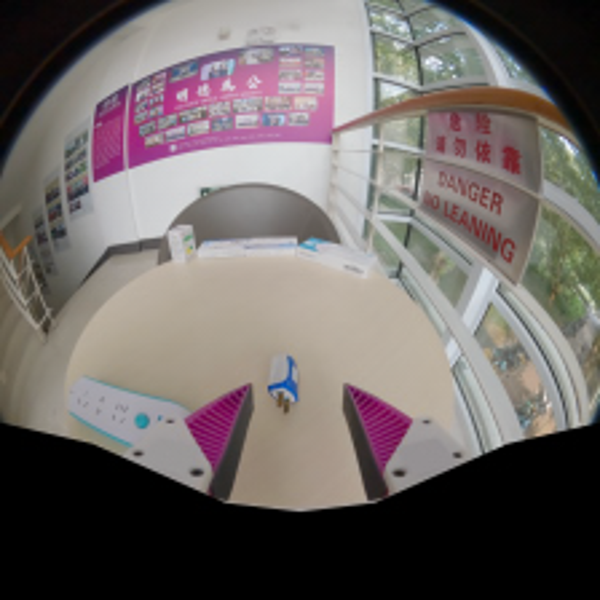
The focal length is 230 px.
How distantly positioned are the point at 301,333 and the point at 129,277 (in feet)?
7.559

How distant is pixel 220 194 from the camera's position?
39.49 inches

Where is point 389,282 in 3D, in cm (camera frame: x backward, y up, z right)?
(-41.9, 3.1, 16.8)

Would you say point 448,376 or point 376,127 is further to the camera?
point 376,127

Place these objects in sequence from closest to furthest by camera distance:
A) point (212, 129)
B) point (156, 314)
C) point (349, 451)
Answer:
point (349, 451)
point (156, 314)
point (212, 129)

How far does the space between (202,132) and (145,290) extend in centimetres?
211.7

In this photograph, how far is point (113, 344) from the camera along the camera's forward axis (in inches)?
10.23

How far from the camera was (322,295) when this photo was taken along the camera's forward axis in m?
0.376

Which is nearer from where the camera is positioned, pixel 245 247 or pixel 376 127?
pixel 245 247

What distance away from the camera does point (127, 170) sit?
171.6 centimetres

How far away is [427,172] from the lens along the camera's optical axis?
502 millimetres

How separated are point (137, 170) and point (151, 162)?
0.672 feet

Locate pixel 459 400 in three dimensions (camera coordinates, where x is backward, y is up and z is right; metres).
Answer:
(-1.400, -0.803, 1.261)

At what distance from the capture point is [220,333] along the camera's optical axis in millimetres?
299

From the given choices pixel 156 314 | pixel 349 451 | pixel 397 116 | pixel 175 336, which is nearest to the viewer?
pixel 349 451

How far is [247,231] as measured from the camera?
1.040m

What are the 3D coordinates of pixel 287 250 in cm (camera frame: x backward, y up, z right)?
(-48.2, 10.2, -2.6)

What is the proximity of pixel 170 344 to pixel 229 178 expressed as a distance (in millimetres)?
2165

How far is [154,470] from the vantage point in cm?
6.2

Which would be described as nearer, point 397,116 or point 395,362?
point 395,362

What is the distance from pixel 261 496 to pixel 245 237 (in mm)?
1031

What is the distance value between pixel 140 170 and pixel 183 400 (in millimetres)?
2686

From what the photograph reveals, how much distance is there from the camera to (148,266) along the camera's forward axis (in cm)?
201.4
